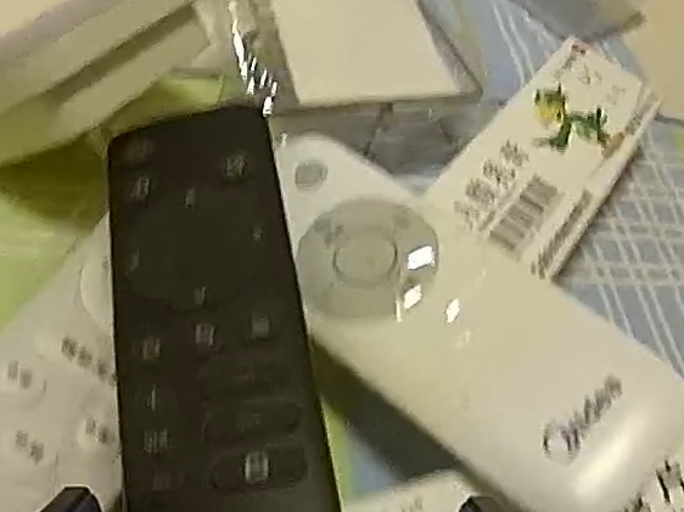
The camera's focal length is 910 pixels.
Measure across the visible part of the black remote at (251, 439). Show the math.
Actual size ≈ 3.8 cm
Opposite edges: (123, 461), (322, 427)
Apparent size = √((322 − 123)² + (461 − 427)²) = 202 px
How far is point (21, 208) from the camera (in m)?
0.228
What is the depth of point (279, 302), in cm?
18.2
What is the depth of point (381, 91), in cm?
24.4
